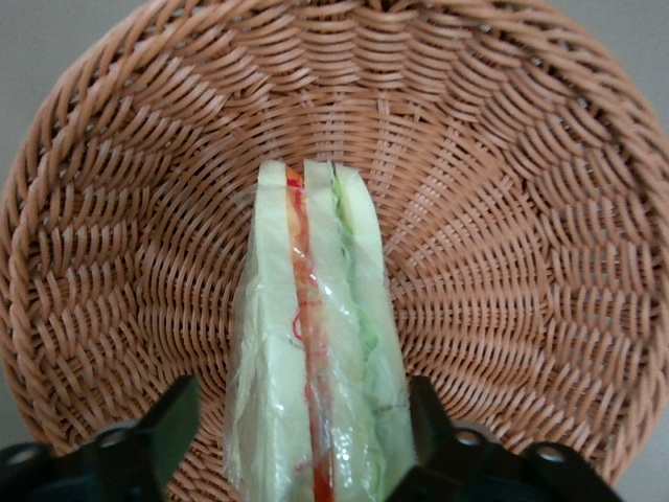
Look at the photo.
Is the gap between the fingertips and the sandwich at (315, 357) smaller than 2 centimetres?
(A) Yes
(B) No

B

